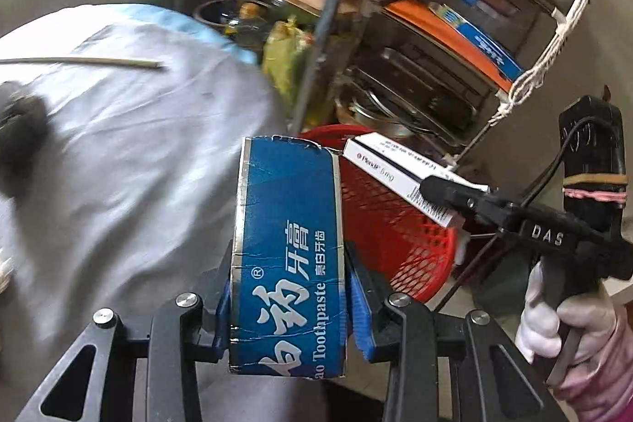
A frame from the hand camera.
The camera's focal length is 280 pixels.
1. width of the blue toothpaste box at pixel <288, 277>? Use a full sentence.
Width-wise, the blue toothpaste box at pixel <288, 277> comes in at 3.6 cm.
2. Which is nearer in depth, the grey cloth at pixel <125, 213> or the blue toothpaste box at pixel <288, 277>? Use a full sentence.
Of the grey cloth at pixel <125, 213> and the blue toothpaste box at pixel <288, 277>, the camera is closer to the blue toothpaste box.
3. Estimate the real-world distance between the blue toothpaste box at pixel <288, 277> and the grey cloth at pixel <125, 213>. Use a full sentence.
The straight-line distance between the blue toothpaste box at pixel <288, 277> and the grey cloth at pixel <125, 213> is 16.4 cm.
